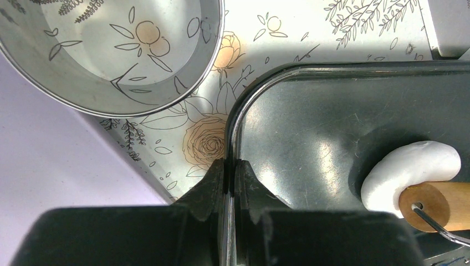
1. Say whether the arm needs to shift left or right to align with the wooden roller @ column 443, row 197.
right
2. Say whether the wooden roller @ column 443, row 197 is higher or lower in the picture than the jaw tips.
lower
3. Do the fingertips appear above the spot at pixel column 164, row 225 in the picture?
yes
